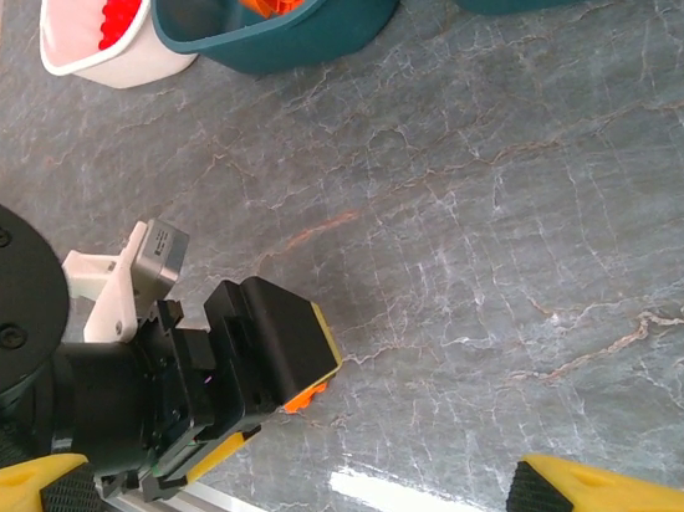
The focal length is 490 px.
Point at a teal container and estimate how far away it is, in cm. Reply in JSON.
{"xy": [258, 34], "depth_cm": 25.5}
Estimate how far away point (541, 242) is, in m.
0.23
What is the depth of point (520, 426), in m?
0.23
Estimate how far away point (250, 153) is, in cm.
34.3
